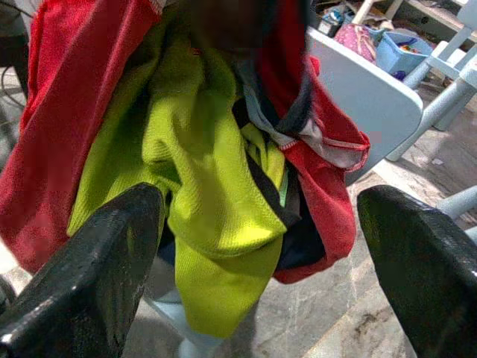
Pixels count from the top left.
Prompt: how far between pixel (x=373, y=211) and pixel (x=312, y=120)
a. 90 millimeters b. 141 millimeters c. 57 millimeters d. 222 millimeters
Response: b. 141 millimeters

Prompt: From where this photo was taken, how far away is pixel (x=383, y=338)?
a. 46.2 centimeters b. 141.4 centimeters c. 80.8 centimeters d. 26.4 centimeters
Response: c. 80.8 centimeters

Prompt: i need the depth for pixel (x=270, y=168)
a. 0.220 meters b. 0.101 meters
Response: a. 0.220 meters

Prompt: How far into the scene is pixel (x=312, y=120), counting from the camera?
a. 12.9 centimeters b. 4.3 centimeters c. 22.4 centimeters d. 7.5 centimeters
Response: c. 22.4 centimeters

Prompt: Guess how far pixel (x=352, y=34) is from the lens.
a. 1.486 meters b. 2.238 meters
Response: a. 1.486 meters

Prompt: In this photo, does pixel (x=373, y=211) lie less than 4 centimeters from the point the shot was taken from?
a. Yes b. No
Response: b. No

